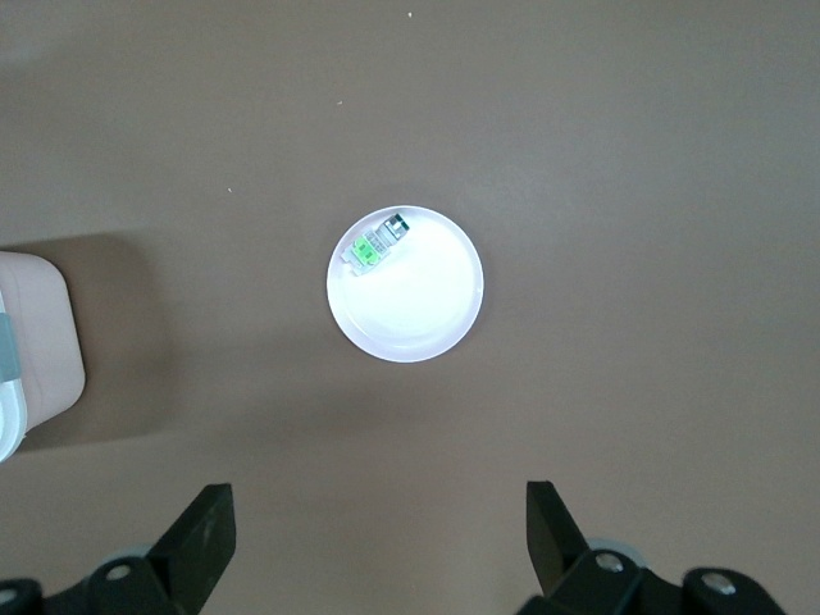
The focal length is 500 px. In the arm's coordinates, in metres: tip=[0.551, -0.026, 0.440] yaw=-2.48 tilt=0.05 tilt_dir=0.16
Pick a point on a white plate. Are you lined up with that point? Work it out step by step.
White plate: at (423, 322)
Spot straight below the gripper: (415, 324)
Offset right in the image: about 0.009 m
Offset up in the image: about 0.003 m
Image right, in the arm's axes = (cos(yaw), sin(yaw)) = (cos(-2.48), sin(-2.48)) = (-0.789, -0.614)
Image up, in the arm's axes = (-sin(yaw), cos(yaw)) = (0.614, -0.789)
Move = offset right * image right + offset up * image up = 0.009 * (-0.789, -0.614) + 0.003 * (0.614, -0.789) = (-0.005, -0.008) m
New position = tip + move = (0.551, -0.026) + (-0.005, -0.008) = (0.546, -0.034) m
Distance to move = sqrt((-0.005)^2 + (-0.008)^2) = 0.009 m
Lined up (within 0.02 m)? 0.009 < 0.02, so yes
